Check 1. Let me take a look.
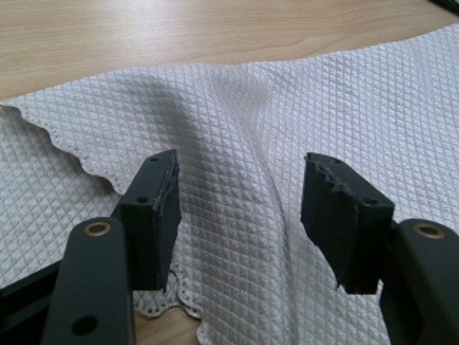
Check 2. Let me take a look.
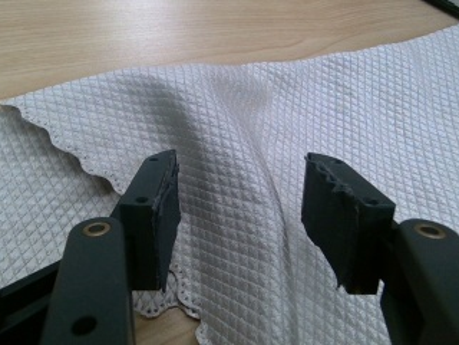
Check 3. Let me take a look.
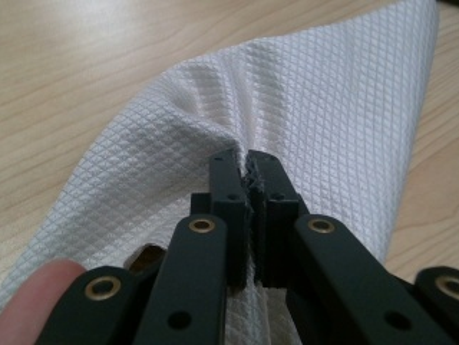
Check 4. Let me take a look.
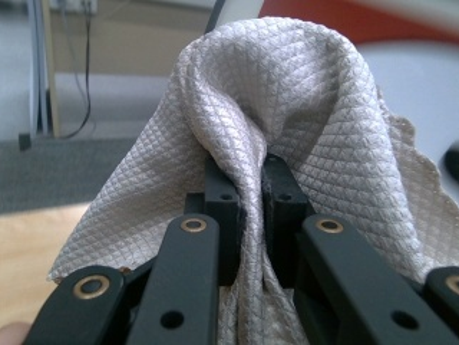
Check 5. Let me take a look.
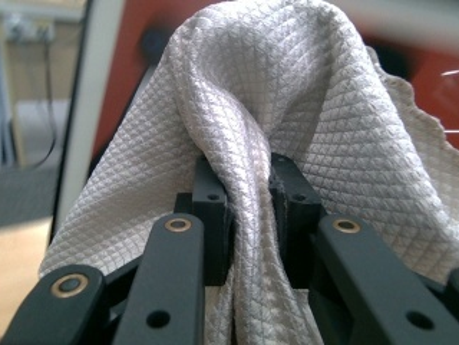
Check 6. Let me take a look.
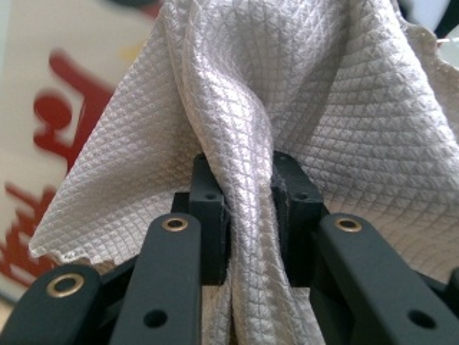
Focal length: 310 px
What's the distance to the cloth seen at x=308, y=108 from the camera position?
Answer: 10.3 cm
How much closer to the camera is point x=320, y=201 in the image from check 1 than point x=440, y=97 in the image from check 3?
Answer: 6.9 cm
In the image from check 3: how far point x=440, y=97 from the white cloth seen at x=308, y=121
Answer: 9.2 cm
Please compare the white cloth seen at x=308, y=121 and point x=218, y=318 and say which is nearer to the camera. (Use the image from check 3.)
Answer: point x=218, y=318
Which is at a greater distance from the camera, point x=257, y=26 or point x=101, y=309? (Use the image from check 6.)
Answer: point x=257, y=26
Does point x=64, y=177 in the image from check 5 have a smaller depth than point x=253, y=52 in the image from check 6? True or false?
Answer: false
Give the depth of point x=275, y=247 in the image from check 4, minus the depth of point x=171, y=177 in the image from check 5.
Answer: -2.2 cm
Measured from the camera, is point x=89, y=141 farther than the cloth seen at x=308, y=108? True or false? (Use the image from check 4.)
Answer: true
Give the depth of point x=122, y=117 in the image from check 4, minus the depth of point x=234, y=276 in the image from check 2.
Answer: 164.0 cm
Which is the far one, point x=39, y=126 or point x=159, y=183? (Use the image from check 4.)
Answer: point x=39, y=126
